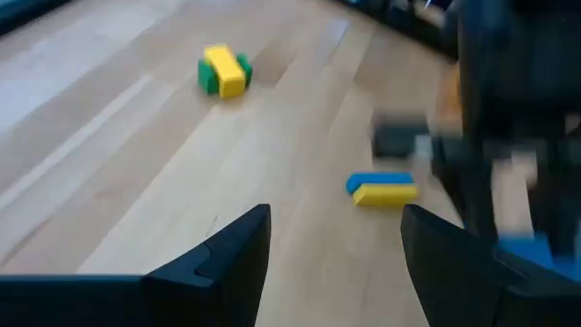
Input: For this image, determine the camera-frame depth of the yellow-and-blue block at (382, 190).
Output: 35.2 cm
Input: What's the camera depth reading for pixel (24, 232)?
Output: 26.5 cm
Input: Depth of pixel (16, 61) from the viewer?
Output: 35.4 cm
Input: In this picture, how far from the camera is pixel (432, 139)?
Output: 19.6 cm
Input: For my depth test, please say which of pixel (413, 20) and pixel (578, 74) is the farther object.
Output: pixel (413, 20)
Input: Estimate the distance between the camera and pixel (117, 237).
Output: 28.1 cm
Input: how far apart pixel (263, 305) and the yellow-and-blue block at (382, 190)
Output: 17.5 cm
